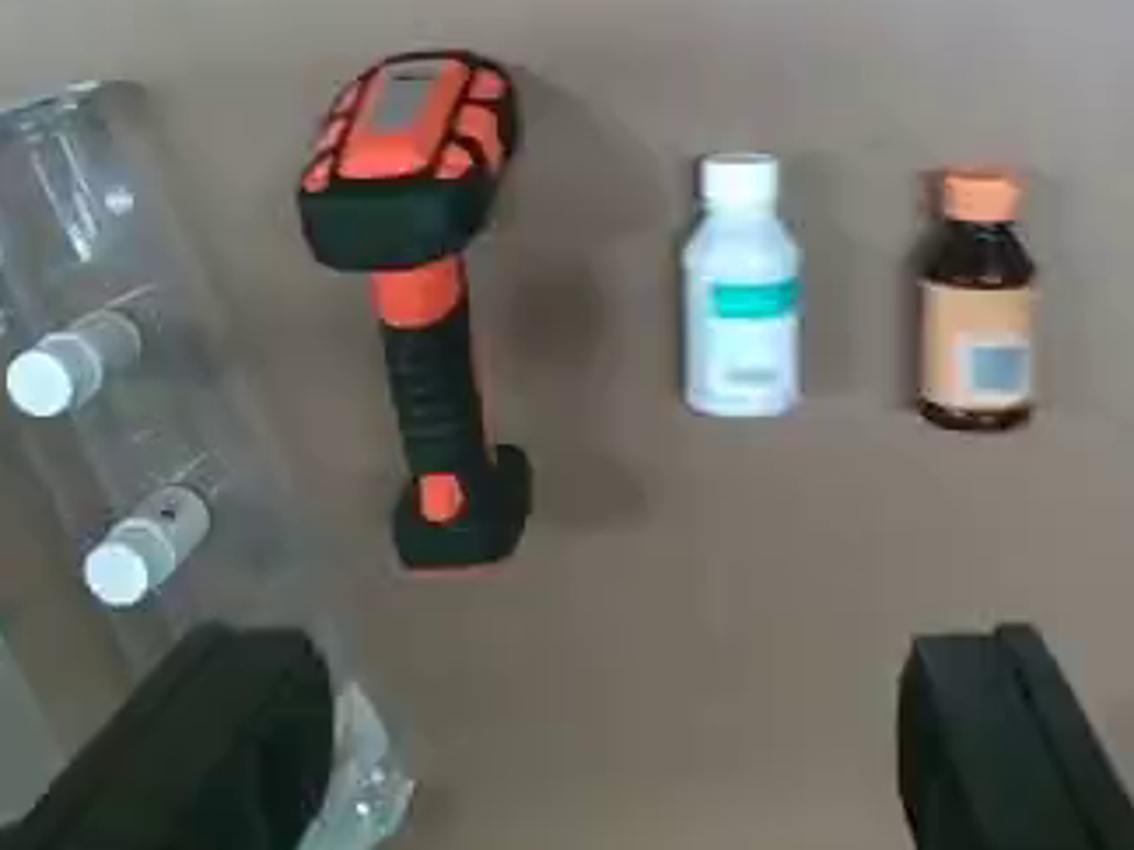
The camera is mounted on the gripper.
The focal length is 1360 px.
(1) Compute the real length of the white bottle at 743,257.
Solution: It's about 10.0 centimeters long.
(2) What would you say the width of the amber-brown bottle at 978,274 is?
Solution: Around 4.2 centimeters across.
(3) What's the actual width across the white bottle at 743,257?
Solution: Around 4.5 centimeters, I'd say.
